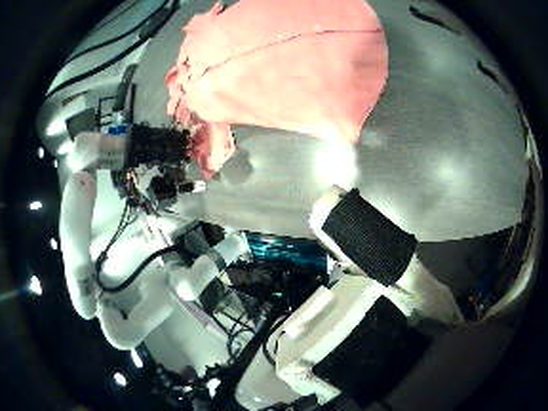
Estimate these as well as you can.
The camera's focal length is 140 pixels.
Q1. Estimate the distance between the camera and the surface at <274, 191>. No need to be exact. Answer in a sentence.
A1. The camera's distance to the surface at <274, 191> comes out to 0.33 meters.

Q2. Estimate the distance between the camera and the surface at <187, 141>. No need to be exact. Answer in a sentence.
A2. The camera's distance to the surface at <187, 141> comes out to 0.31 meters.

Q3. Estimate the distance between the camera and the surface at <196, 242>. No need to be exact. Answer in a sentence.
A3. The camera's distance to the surface at <196, 242> comes out to 1.49 meters.

Q4. Estimate the distance between the camera and the surface at <183, 113>. No need to be exact. Answer in a sentence.
A4. The camera's distance to the surface at <183, 113> comes out to 0.37 meters.

Q5. Estimate the distance between the camera and the surface at <236, 166>. No need to be exact. Answer in a sentence.
A5. The camera's distance to the surface at <236, 166> comes out to 0.36 meters.

Q6. Estimate the distance between the camera and the surface at <309, 124>. No need to be exact. Answer in a sentence.
A6. The camera's distance to the surface at <309, 124> comes out to 0.24 meters.

Q7. Quick one: depth of the surface at <278, 160>? No need to be exact. Answer in a sentence.
A7. The picture puts the surface at <278, 160> at a depth of 0.29 meters.

